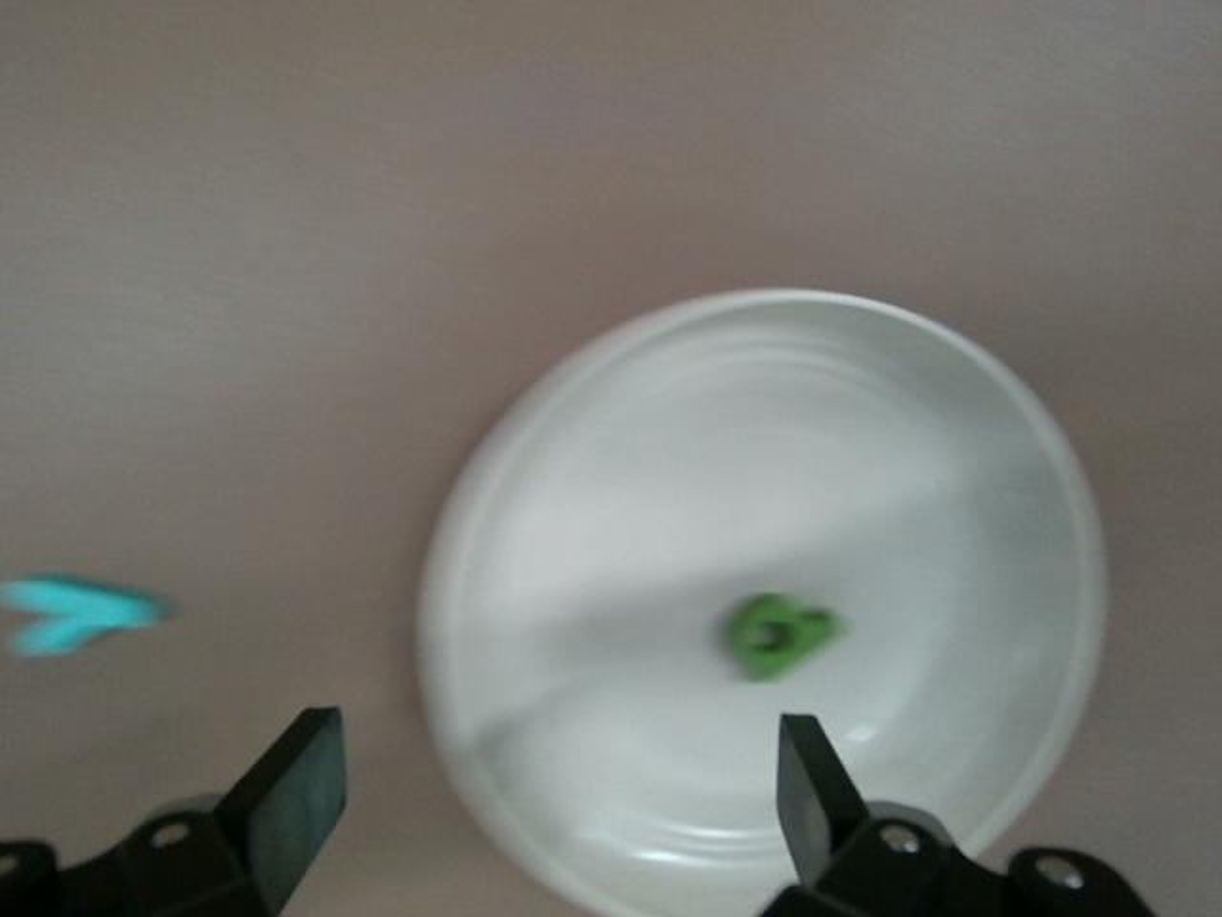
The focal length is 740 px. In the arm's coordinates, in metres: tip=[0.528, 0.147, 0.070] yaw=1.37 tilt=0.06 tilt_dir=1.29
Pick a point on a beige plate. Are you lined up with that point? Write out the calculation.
Beige plate: at (611, 575)
Going straight down, the gripper lands at: (567, 631)
Error right in the picture: about 0.014 m
Error up in the picture: about 0.017 m
Picture right, in the arm's axes = (cos(yaw), sin(yaw)) = (cos(1.37), sin(1.37)) = (0.199, 0.980)
Picture up, in the arm's axes = (-sin(yaw), cos(yaw)) = (-0.980, 0.199)
Move = error right * picture right + error up * picture up = 0.014 * (0.199, 0.980) + 0.017 * (-0.980, 0.199) = (-0.014, 0.017) m
Target = tip + move = (0.528, 0.147) + (-0.014, 0.017) = (0.514, 0.164) m
Distance to move = sqrt((-0.014)^2 + 0.017^2) = 0.022 m
Lined up (within 0.02 m)? 0.022 >= 0.02, so no
